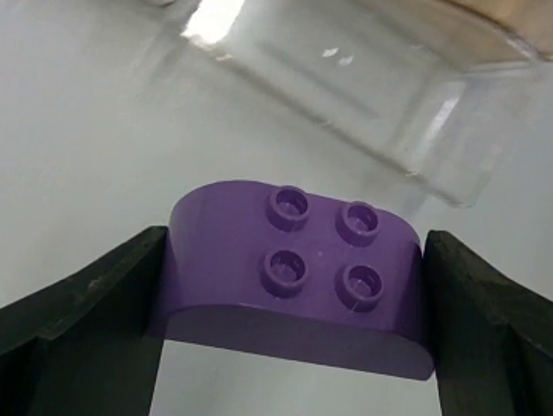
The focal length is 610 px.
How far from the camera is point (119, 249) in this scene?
13.3 centimetres

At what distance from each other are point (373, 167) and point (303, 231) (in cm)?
21.1

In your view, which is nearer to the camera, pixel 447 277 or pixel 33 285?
pixel 447 277

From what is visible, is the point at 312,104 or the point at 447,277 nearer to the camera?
the point at 447,277

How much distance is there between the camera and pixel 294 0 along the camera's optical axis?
1.022 feet

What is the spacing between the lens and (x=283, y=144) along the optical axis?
0.323 m

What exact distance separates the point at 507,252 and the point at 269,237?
0.869 ft

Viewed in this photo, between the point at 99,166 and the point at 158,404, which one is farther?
the point at 158,404

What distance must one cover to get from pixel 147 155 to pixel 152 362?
0.635ft

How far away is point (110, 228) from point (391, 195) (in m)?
0.151

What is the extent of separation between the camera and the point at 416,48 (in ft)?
1.061

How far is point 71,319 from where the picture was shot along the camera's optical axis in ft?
0.310

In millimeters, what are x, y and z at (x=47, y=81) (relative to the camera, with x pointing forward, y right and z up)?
(302, -113, 63)

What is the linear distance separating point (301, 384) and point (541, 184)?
0.181 m

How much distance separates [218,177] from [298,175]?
0.043 meters

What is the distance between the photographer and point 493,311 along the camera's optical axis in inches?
3.59

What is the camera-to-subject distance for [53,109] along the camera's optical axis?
305mm

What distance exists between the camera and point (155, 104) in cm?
31.1

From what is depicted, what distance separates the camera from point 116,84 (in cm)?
30.7

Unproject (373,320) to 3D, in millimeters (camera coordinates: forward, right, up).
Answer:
(119, 19, -22)

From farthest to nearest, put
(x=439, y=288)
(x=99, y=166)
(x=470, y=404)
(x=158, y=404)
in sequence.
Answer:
(x=158, y=404) → (x=99, y=166) → (x=439, y=288) → (x=470, y=404)

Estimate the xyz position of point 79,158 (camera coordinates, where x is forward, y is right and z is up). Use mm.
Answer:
(310, -99, 25)

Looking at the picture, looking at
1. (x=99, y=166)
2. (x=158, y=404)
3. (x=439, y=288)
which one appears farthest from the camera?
(x=158, y=404)
